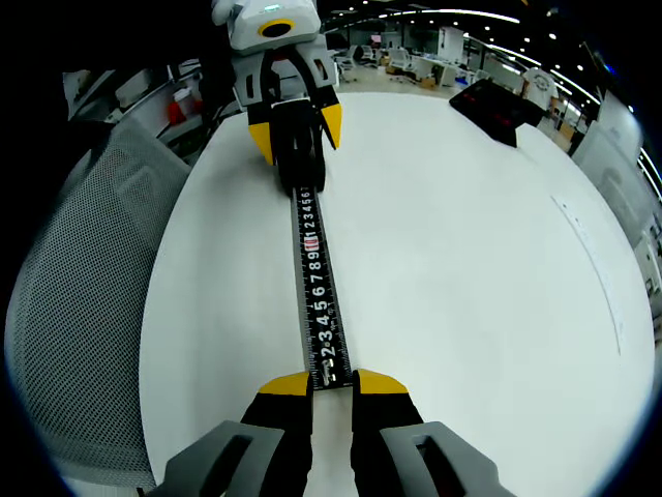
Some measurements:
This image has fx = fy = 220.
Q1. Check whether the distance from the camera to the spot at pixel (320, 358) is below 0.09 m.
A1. No

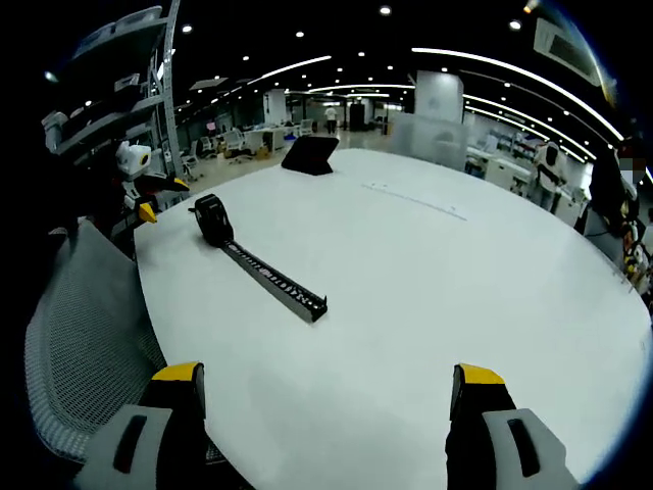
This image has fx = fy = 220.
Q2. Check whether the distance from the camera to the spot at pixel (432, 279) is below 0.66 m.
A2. Yes

